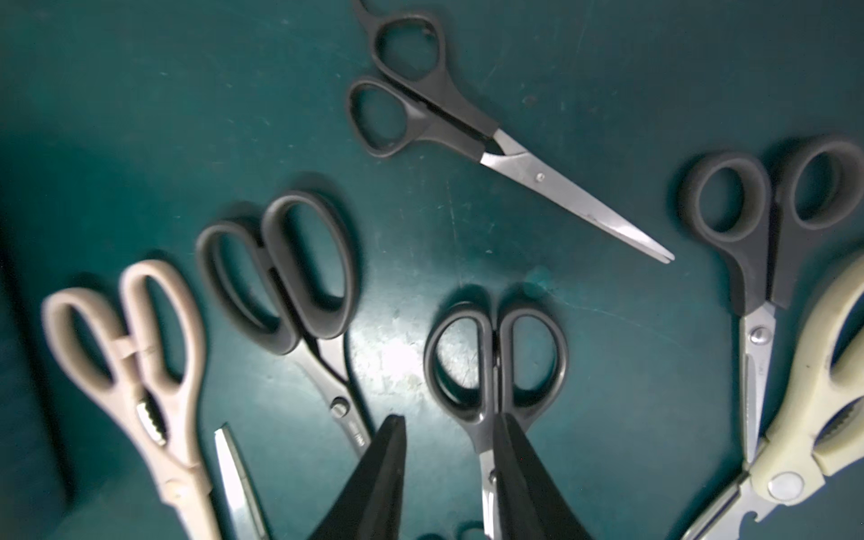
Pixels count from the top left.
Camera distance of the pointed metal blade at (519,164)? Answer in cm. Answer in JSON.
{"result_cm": 13.0}
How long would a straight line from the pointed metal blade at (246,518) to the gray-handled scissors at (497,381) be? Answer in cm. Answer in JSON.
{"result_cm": 17.1}
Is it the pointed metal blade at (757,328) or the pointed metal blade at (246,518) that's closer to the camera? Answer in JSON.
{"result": "pointed metal blade at (757,328)"}
